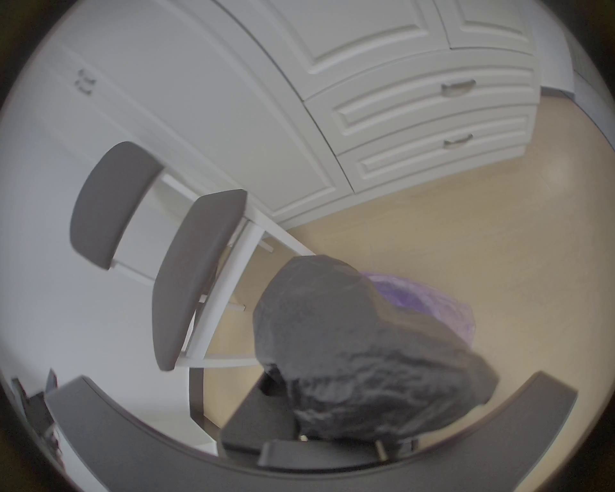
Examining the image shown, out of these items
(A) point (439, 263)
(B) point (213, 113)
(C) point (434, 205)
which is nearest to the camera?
(B) point (213, 113)

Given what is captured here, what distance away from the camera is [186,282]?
23.7cm

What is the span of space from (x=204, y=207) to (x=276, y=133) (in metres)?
0.275

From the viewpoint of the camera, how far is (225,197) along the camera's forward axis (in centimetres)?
29.7

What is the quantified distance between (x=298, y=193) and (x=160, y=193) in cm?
59.2

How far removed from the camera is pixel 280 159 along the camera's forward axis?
47.4cm

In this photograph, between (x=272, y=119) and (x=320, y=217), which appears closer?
(x=272, y=119)

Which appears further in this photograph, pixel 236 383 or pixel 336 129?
pixel 236 383

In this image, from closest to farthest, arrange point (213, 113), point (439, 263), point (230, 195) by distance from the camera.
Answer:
point (230, 195)
point (213, 113)
point (439, 263)

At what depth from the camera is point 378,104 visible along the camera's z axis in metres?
0.313

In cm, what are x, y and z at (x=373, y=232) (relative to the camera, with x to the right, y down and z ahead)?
(24.3, -5.3, 58.4)

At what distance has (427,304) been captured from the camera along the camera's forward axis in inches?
8.55

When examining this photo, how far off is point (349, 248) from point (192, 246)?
504mm

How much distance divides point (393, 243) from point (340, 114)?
42.6 centimetres

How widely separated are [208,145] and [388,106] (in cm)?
51.3

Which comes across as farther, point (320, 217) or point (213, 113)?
point (320, 217)

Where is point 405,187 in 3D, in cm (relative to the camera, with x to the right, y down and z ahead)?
(38.2, -23.1, 56.8)

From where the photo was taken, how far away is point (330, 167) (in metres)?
0.502

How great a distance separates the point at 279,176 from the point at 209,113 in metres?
0.290

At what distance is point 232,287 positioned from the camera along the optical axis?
0.305 metres

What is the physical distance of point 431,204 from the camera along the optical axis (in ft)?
1.624

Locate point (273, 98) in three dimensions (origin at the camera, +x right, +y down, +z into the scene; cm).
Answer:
(-8.3, -35.8, 31.3)

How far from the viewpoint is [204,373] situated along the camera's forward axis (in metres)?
0.736
